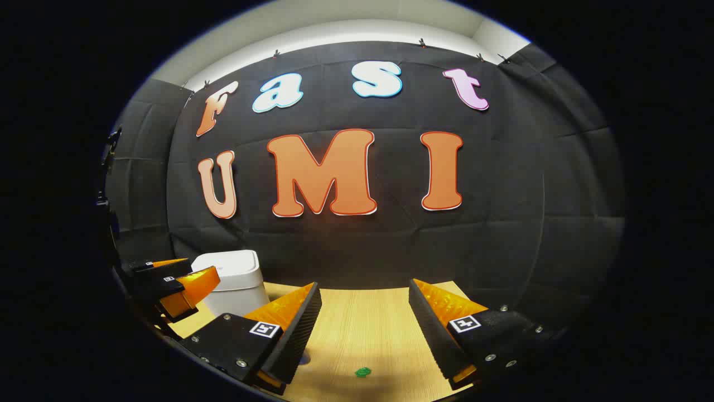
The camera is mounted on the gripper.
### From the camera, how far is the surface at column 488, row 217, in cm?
around 62.5 cm

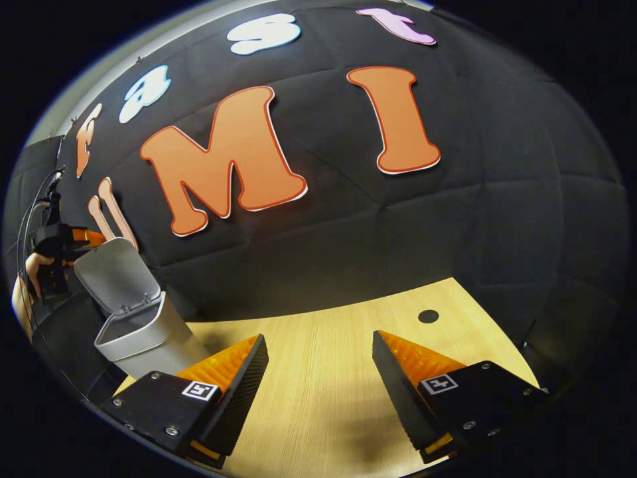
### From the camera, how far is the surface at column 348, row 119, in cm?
around 39.1 cm

